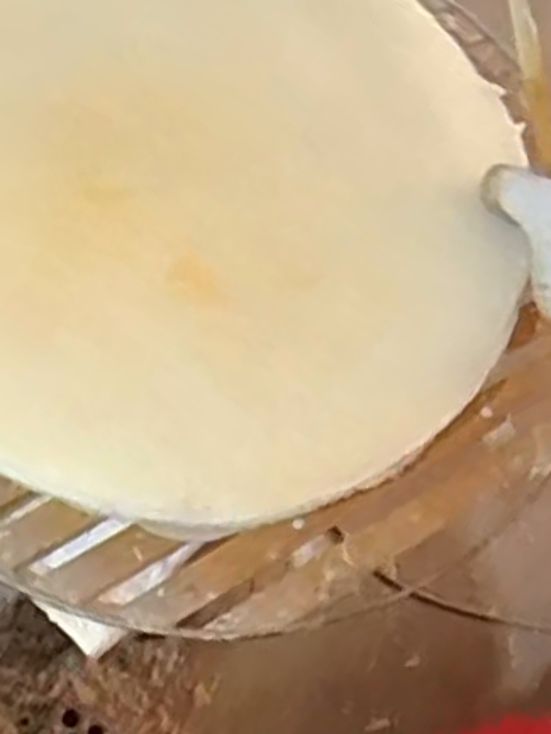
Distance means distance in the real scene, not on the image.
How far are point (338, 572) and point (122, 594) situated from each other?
11.4 cm

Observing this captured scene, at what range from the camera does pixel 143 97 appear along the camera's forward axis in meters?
0.60

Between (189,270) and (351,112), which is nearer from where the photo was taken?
(189,270)

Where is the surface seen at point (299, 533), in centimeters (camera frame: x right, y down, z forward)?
(1.2, 8.8, 55.1)

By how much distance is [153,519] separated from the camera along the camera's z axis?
0.52 meters

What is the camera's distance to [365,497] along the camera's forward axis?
562 millimetres

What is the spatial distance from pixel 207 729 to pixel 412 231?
0.92 metres

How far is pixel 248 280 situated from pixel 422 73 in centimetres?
17.9

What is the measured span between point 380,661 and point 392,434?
88.9 centimetres

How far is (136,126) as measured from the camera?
0.59 meters

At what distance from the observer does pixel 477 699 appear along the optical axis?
136.5cm

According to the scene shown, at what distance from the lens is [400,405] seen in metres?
0.56

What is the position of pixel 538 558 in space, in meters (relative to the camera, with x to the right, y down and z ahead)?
(0.379, 0.278, 1.526)

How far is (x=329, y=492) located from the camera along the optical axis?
0.54 m

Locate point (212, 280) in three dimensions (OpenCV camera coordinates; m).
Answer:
(-0.034, -0.047, 0.566)

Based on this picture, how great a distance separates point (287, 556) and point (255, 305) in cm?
13.6

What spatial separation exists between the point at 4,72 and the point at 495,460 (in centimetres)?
35.6

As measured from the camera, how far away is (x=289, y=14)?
2.051ft

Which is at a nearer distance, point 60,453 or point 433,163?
point 60,453

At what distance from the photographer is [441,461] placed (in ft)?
1.90
